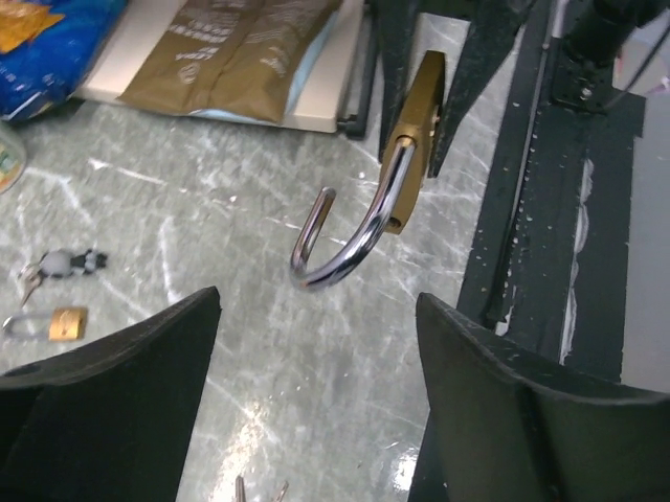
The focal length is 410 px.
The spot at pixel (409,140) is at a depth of 15.1 cm.
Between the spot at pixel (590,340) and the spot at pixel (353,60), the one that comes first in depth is the spot at pixel (590,340).
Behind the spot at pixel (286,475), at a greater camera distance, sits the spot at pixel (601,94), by 15.1 cm.
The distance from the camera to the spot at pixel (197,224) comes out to 42.9 cm.
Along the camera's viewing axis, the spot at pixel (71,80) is 43.9 cm out.
